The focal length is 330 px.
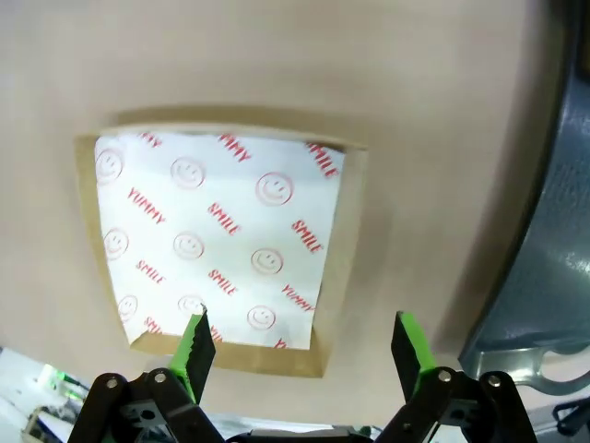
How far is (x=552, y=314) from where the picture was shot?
192mm

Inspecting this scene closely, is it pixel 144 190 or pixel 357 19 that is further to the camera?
pixel 144 190

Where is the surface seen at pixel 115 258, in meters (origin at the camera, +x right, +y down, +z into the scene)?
(-0.101, 0.016, 0.164)

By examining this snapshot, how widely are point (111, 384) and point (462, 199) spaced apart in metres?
0.17

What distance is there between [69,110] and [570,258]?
312 mm

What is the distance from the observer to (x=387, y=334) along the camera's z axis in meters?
0.21

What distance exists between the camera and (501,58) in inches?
4.56

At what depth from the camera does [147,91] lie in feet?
0.45

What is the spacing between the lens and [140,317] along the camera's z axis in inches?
7.32

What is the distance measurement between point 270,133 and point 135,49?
3.05 inches

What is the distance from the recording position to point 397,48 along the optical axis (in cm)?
12.2

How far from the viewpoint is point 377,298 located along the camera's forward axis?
0.19 metres

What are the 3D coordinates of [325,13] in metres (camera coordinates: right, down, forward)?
(0.011, -0.088, 0.117)

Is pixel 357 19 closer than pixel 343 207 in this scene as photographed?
Yes

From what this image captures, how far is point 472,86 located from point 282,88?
8.5 centimetres

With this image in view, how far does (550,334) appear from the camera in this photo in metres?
0.20

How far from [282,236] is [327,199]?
0.104 ft

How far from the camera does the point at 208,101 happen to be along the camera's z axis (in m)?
0.14

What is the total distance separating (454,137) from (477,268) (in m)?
0.08

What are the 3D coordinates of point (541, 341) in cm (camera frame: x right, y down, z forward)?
(19.5, 9.1, 20.8)
